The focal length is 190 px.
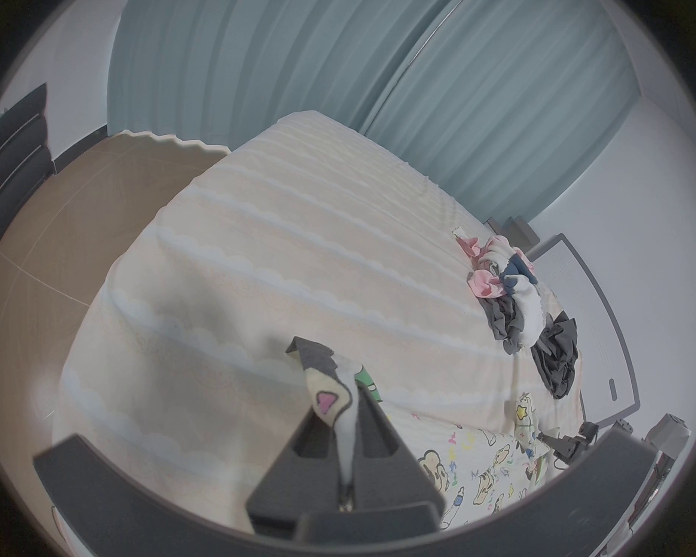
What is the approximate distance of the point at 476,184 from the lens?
116.5 centimetres

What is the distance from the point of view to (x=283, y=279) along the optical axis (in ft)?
0.591

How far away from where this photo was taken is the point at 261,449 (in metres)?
0.095

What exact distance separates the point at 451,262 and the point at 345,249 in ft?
0.902

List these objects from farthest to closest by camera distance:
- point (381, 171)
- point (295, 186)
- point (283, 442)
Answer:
1. point (381, 171)
2. point (295, 186)
3. point (283, 442)

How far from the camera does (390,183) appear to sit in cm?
49.8

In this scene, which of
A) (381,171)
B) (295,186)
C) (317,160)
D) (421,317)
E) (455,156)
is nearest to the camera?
(421,317)

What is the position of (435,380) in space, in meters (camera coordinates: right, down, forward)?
(0.100, 0.117, 0.196)

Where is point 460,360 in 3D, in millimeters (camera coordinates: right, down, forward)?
(156, 113, 235)

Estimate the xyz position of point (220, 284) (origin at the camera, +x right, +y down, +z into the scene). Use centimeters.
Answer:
(-10.8, 0.5, 14.6)

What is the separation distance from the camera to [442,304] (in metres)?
0.287

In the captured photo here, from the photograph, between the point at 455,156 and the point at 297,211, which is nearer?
the point at 297,211

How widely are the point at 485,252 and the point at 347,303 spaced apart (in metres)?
0.499

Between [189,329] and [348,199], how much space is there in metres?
0.302

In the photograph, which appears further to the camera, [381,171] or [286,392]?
[381,171]

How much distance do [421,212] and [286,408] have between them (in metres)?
0.516

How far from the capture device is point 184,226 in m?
0.156

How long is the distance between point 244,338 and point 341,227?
0.195m

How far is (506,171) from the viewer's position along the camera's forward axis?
1054 mm

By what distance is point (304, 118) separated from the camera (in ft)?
1.815

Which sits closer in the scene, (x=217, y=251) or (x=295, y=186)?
(x=217, y=251)

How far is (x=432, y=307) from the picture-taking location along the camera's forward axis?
26.8 centimetres

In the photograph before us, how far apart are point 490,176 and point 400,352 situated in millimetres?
1548
